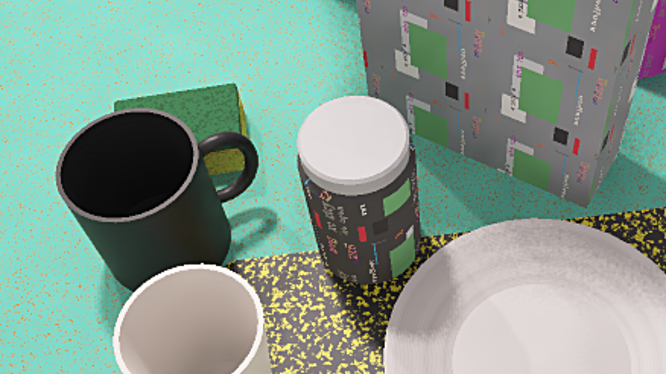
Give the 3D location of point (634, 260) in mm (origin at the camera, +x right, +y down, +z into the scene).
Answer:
(207, 50, 595)

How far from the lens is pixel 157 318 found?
0.544m

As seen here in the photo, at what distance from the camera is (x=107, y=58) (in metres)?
0.788

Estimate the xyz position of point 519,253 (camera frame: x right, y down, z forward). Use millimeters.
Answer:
(130, 46, 617)

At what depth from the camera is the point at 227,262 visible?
0.656 meters

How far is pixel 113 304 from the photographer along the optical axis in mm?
647

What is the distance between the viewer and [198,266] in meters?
0.529

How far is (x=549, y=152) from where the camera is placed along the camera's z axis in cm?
62.2

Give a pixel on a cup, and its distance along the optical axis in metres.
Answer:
(198, 350), 0.586 metres

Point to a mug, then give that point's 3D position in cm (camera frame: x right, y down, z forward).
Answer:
(142, 178), at (-13.8, -0.5, 67.4)

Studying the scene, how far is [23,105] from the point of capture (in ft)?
2.515

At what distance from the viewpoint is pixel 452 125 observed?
0.666 metres

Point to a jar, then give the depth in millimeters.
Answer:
(361, 187), 535 millimeters
